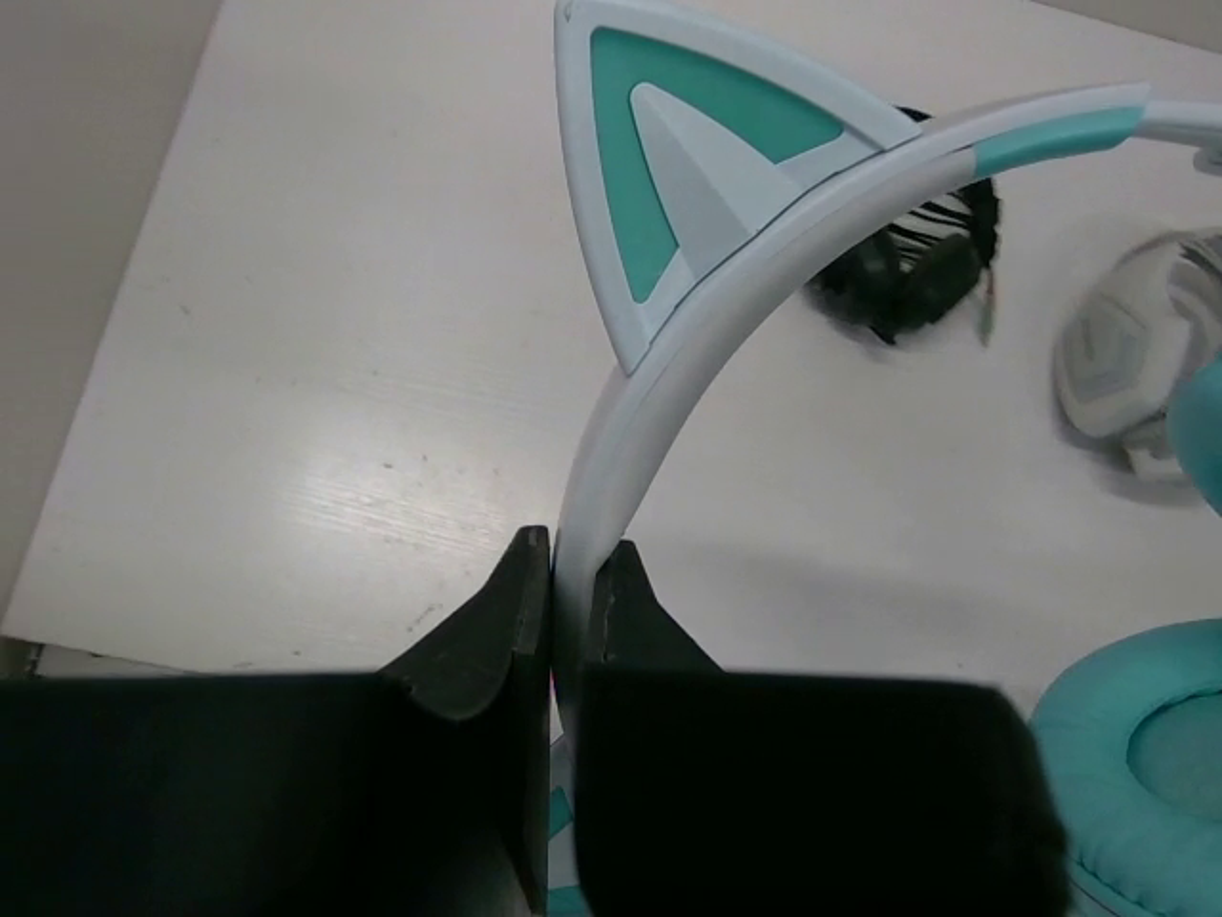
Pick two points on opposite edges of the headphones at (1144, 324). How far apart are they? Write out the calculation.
Actual size: about 16.4 cm
Opposite edges: (1110, 442), (1172, 234)
Size in the image = sqrt((1172 - 1110)^2 + (442 - 234)^2) = 217 px
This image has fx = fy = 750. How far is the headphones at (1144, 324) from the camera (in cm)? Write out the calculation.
Distance = focal length * actual size / size in the image = 750 * 16.4 / 217 = 56.7 cm
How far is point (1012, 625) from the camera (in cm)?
56.3
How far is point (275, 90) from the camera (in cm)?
57.0
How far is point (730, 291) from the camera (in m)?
0.110
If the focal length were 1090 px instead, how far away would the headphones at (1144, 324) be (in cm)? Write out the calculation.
Distance = focal length * actual size / size in the image = 1090 * 16.4 / 217 = 82.4 cm
